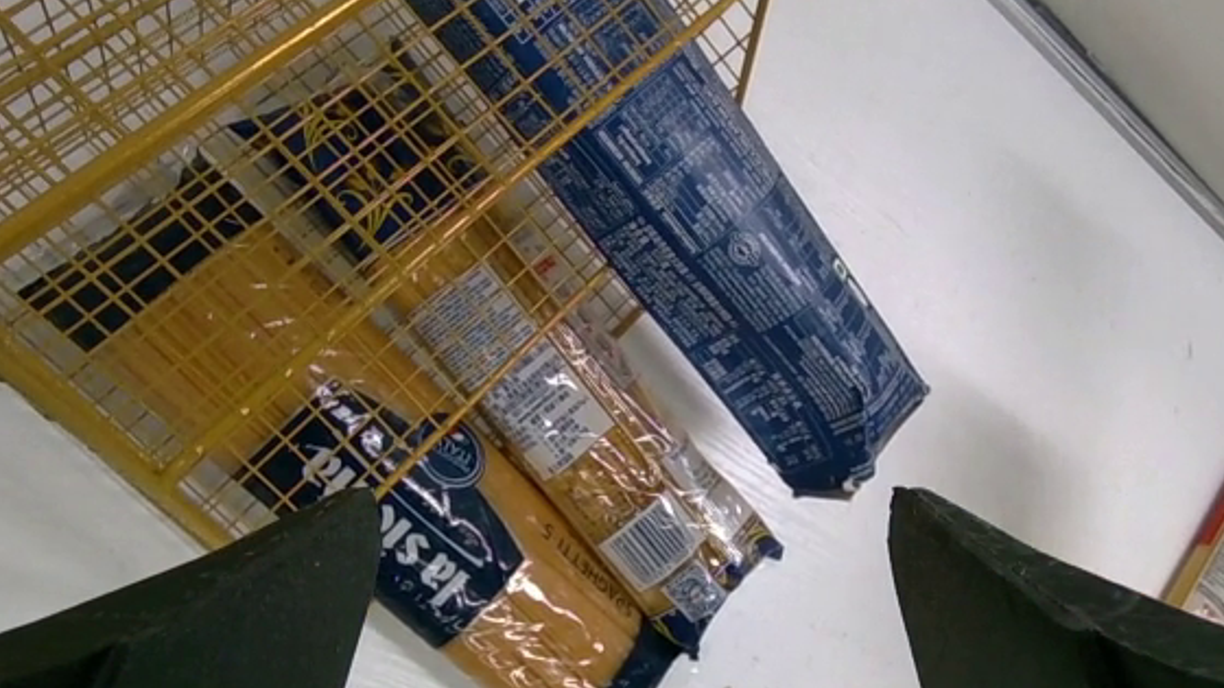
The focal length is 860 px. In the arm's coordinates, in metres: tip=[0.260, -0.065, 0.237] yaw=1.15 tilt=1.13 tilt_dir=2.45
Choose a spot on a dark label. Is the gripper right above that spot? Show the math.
Dark label: pixel (449, 558)
Where the gripper would land: (370, 534)
Error right in the image ≈ 0.024 m
Error up in the image ≈ -0.009 m
Image right, in the arm's axes = (cos(yaw), sin(yaw)) = (cos(1.15), sin(1.15)) = (0.408, 0.913)
Image up, in the arm's axes = (-sin(yaw), cos(yaw)) = (-0.913, 0.408)
Move = error right × image right + error up × image up = 0.024 × (0.408, 0.913) + (-0.009) × (-0.913, 0.408) = (0.018, 0.018) m
Goal = tip + move = (0.260, -0.065) + (0.018, 0.018) = (0.278, -0.047) m
Distance to move = √(0.018² + 0.018²) = 0.025 m
Lined up (within 0.02 m)? 0.025 ≥ 0.02, so no
